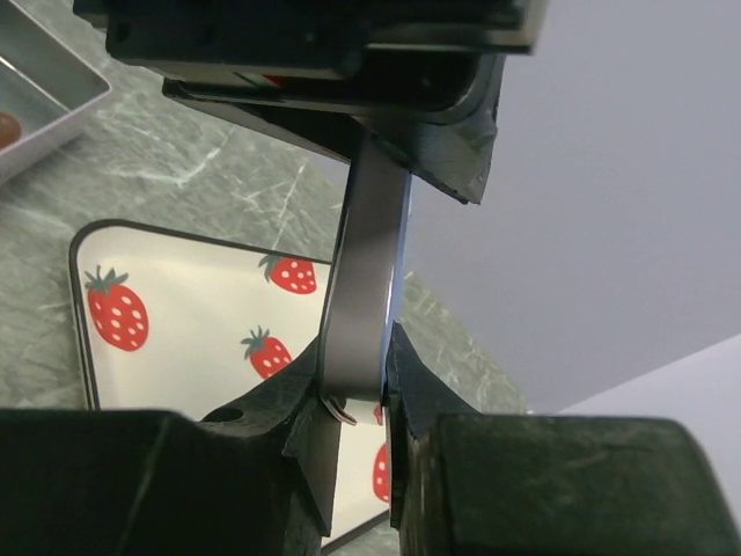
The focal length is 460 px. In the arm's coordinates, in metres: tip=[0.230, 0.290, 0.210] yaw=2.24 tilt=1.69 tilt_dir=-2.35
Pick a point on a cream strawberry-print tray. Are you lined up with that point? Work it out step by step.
Cream strawberry-print tray: at (189, 319)
Spot straight below the gripper: (105, 508)
Gap right in the picture ≈ 0.000 m
Gap up in the picture ≈ 0.143 m
Picture right, in the arm's axes = (cos(yaw), sin(yaw)) = (cos(2.24), sin(2.24)) = (-0.620, 0.784)
Picture up, in the arm's axes = (-sin(yaw), cos(yaw)) = (-0.784, -0.620)
Move = gap right × picture right + gap up × picture up = 0.000 × (-0.620, 0.784) + 0.143 × (-0.784, -0.620) = (-0.112, -0.089) m
Target = tip + move = (0.230, 0.290) + (-0.112, -0.089) = (0.118, 0.201) m
Length of the move = √((-0.112)² + (-0.089)²) = 0.143 m
Lined up (within 0.02 m)? 0.143 ≥ 0.02, so no
